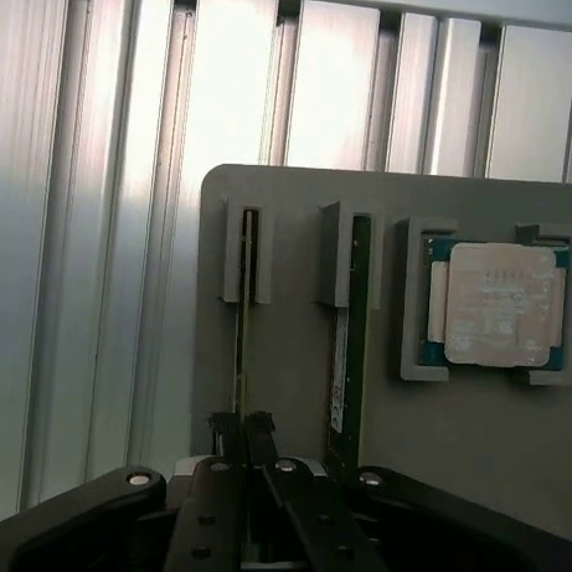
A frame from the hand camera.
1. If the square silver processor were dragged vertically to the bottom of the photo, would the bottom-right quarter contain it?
Yes
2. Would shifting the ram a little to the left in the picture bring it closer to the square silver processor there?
No
